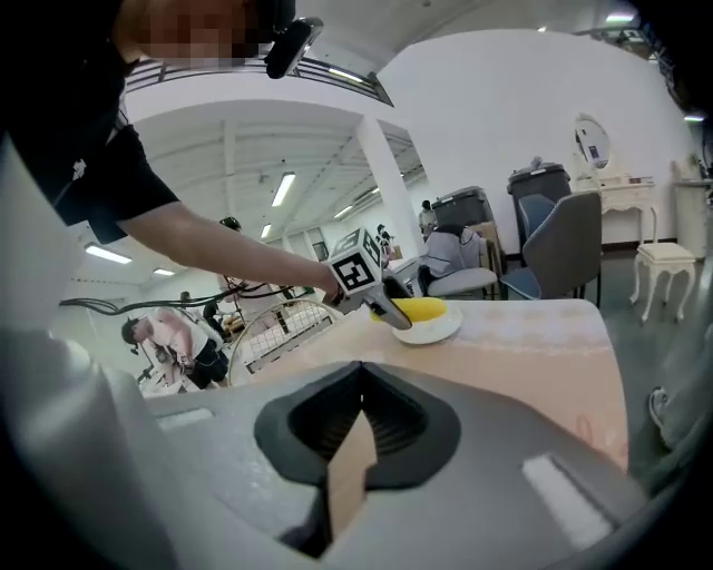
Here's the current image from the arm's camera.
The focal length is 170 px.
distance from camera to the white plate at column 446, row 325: 0.31 metres
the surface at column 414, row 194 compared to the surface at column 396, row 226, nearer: the surface at column 396, row 226
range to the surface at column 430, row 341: 0.28 metres
